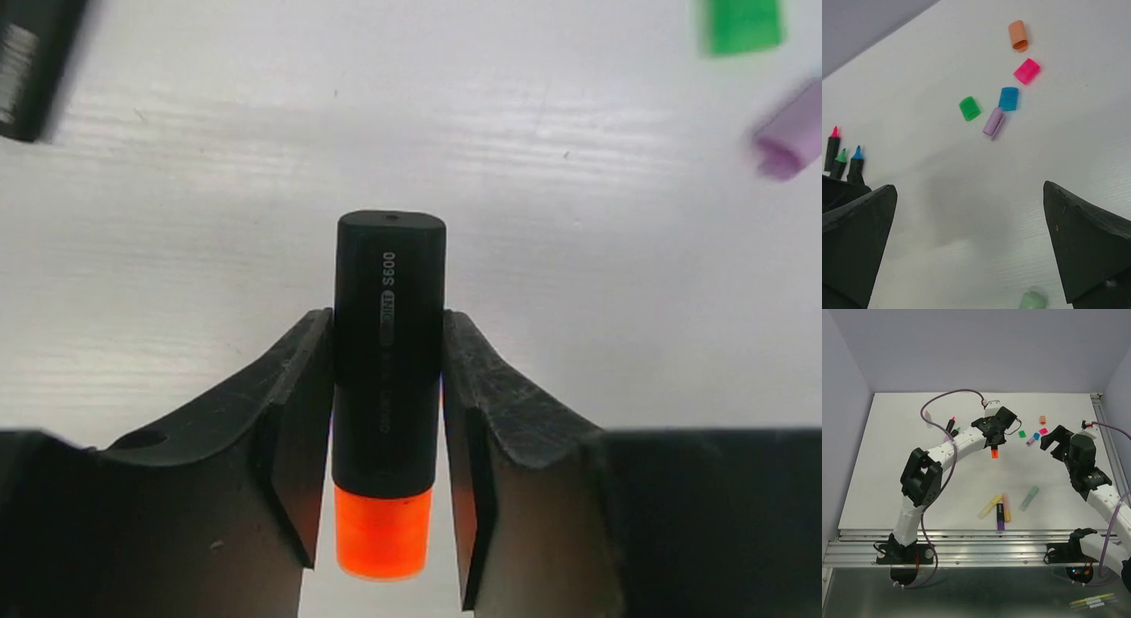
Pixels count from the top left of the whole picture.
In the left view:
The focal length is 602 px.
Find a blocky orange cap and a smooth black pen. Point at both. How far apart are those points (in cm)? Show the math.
Blocky orange cap: pixel (381, 531), depth: about 14.7 cm
Smooth black pen: pixel (390, 297), depth: about 13.3 cm
Offset in the image plane: about 5.8 cm
Depth offset = 14.7 - 13.3 = 1.4 cm
Straight-line distance = sqrt(offset in the image plane^2 + depth offset^2) = sqrt(5.8^2 + 1.4^2) = 6.0 cm
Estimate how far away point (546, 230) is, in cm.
24.5
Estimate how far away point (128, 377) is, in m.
0.240
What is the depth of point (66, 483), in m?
0.040
